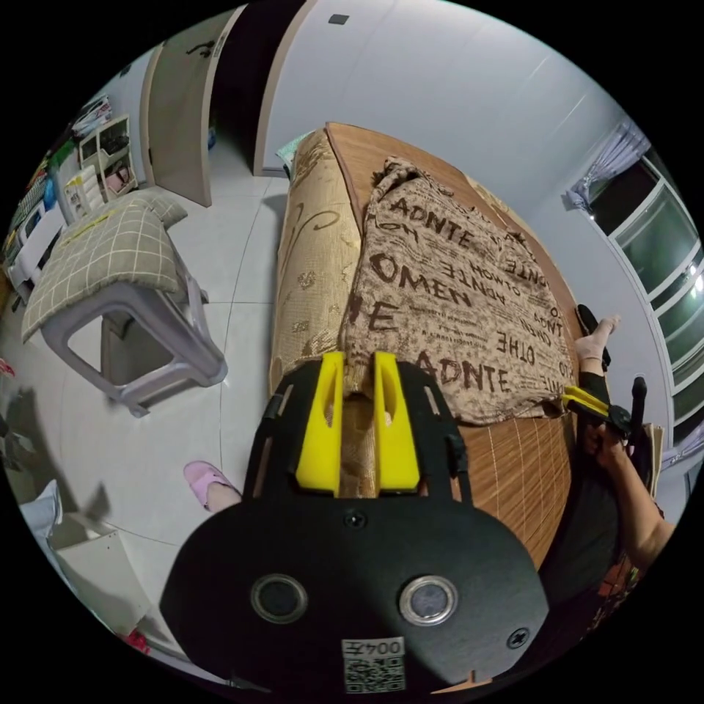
[INFO] distance from camera to pixel (510, 242): 46 cm
[INFO] closest between pixel (221, 268) and pixel (387, 301): Pixel (387, 301)
[INFO] depth at pixel (182, 428): 61 cm
[INFO] pixel (372, 348) depth from viewpoint: 20 cm
[INFO] point-to-point distance pixel (372, 348)–pixel (510, 242): 62 cm
[INFO] pixel (353, 289) depth: 23 cm
[INFO] pixel (380, 232) distance to camera: 28 cm
